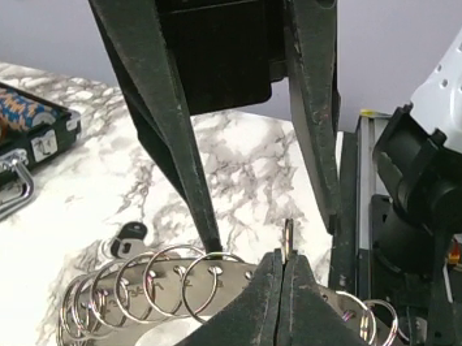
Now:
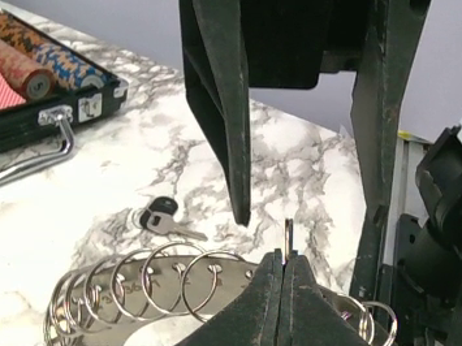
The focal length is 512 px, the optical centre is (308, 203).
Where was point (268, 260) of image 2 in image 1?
on the gripper
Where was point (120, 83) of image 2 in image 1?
[71, 115]
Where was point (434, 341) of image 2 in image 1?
[415, 318]
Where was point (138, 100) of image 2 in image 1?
[95, 128]
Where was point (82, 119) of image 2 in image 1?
[39, 158]
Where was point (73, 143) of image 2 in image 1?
[33, 185]
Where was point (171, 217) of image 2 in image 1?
[141, 242]
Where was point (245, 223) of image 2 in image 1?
moved
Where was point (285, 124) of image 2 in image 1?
[246, 124]
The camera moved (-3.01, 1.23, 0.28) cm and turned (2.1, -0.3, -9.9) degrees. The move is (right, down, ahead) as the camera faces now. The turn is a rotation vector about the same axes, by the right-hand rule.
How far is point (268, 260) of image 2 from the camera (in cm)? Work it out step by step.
Match in image 1: it moves with the camera, so can't triangulate
Estimated depth ≈ 14.0 cm
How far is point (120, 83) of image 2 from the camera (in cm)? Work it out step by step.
Match in image 1: (71, 115)
Lens distortion: small
Without the rotation = (71, 115) rotated by (-2.1, 0.3, 9.9) degrees = (93, 96)
Disparity in x = 93 - 120 = -27 px
Pixels from centre = 93 - 308 = -215 px
Depth = (focal length · move right - pixels from centre · move ahead) / disparity = (512 · (-3.01) - (-215) · 0.28) / (-27) = (-1541.12 - (-60.2)) / (-27) = -1480.92 / (-27) = 54.8 cm
